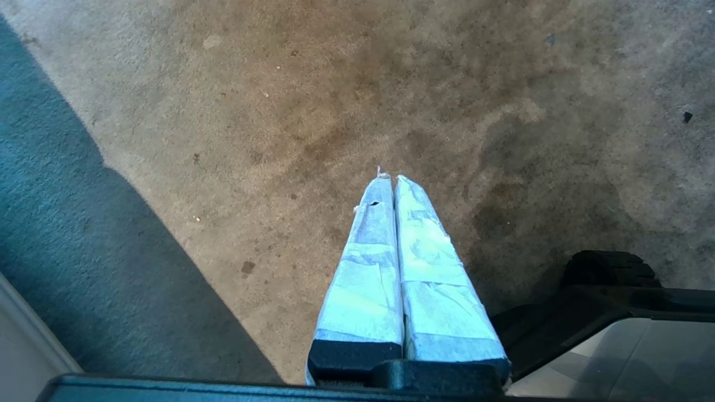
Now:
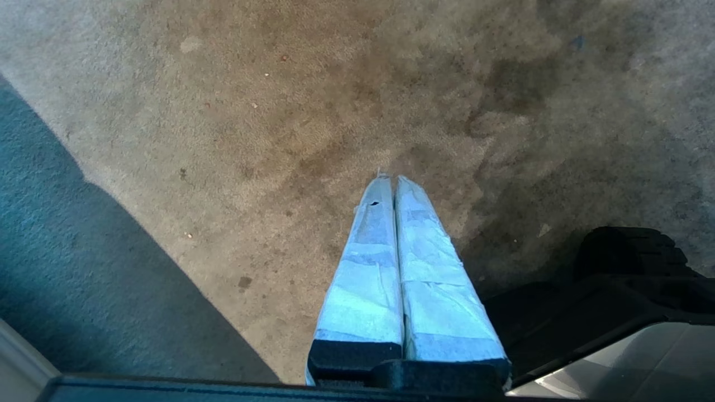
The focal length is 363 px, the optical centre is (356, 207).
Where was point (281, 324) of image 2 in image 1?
[282, 312]
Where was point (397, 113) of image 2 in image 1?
[395, 101]
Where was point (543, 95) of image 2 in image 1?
[524, 85]
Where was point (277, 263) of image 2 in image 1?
[281, 247]
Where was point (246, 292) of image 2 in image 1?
[248, 278]
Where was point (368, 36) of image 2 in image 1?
[369, 34]
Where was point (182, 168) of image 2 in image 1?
[196, 153]
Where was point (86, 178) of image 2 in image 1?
[105, 163]
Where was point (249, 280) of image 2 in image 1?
[252, 265]
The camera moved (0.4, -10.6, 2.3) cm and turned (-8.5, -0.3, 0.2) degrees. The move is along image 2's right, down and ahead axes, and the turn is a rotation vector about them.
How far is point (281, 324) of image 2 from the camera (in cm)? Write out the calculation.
Same point in image 1: (282, 312)
Lens distortion: small
Corrected for the turn = (282, 312) rotated by (8.5, 0.3, -0.2) degrees = (286, 256)
Parallax in y = 256 - 324 = -68 px
Pixels from centre = 256 - 207 = 49 px
Depth = (focal length * move down - pixels from centre * move ahead) / parallax = (363 * (-10.6) - 49 * 2.3) / (-68) = (-3847.8 - 112.7) / (-68) = -3960.5 / (-68) = 58.2 cm
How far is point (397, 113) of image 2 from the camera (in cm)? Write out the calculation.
Same point in image 1: (395, 101)
Lens distortion: small
Corrected for the turn = (395, 101) rotated by (8.5, 0.3, -0.2) degrees = (399, 39)
Parallax in y = 39 - 113 = -74 px
Pixels from centre = 39 - 207 = -168 px
Depth = (focal length * move down - pixels from centre * move ahead) / parallax = (363 * (-10.6) - (-168) * 2.3) / (-74) = (-3847.8 - (-386.4)) / (-74) = -3461.4 / (-74) = 46.8 cm
